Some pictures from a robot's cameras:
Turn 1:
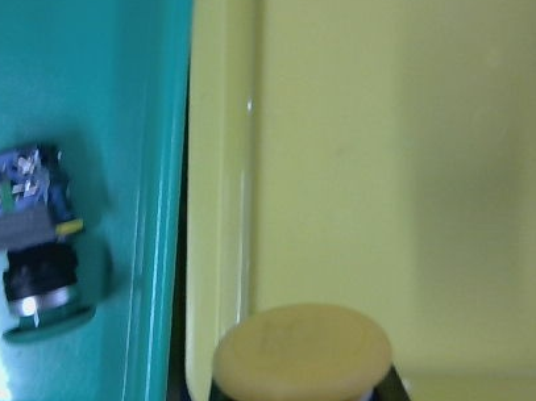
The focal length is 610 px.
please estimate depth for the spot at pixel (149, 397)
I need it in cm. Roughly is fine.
about 26 cm
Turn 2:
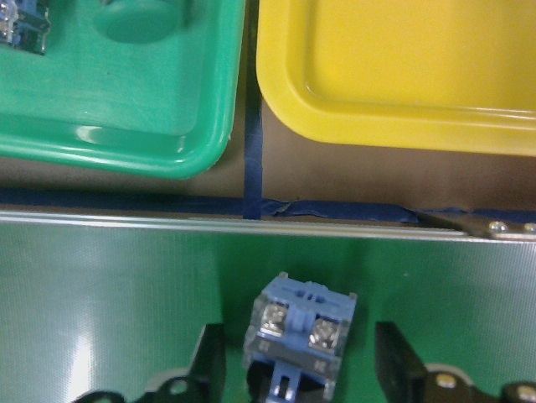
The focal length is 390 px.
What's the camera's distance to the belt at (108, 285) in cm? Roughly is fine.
about 15 cm
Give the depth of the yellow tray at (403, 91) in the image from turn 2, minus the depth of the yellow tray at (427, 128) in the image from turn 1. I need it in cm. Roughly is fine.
-6 cm
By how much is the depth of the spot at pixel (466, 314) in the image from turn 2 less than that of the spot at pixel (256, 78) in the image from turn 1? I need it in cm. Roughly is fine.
11 cm
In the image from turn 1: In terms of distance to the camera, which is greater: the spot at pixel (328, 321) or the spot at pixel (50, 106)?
the spot at pixel (50, 106)
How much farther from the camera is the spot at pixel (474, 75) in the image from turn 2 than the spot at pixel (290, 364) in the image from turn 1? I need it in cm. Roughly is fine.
7 cm
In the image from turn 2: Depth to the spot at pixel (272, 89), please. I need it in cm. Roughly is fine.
about 18 cm
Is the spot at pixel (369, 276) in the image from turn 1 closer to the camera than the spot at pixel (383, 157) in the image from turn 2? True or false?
false
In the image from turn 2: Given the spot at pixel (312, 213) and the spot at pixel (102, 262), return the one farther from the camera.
the spot at pixel (312, 213)
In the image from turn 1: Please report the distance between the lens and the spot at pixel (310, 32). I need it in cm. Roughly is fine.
about 27 cm
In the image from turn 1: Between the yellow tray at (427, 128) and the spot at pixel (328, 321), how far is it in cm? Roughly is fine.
about 15 cm
